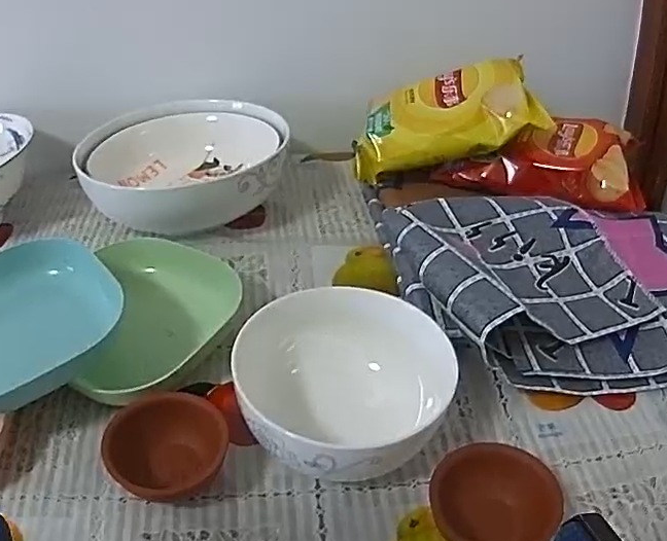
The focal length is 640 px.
the spot at x=515, y=396 camera range (cm): 39.2
the spot at x=286, y=391 distance to camera (cm): 36.2
Euclidean the spot at x=575, y=72–the spot at x=464, y=187 (cm): 23.8
the spot at x=575, y=72 behind the spot at x=74, y=357 (depth) (cm): 34.9
estimated depth of the spot at x=271, y=27 (cm): 61.3
depth at the spot at x=464, y=187 (cm): 59.3
the spot at x=441, y=45 depth value (cm): 64.7
Distance (the spot at x=74, y=357, the spot at x=271, y=27) (cm): 41.8
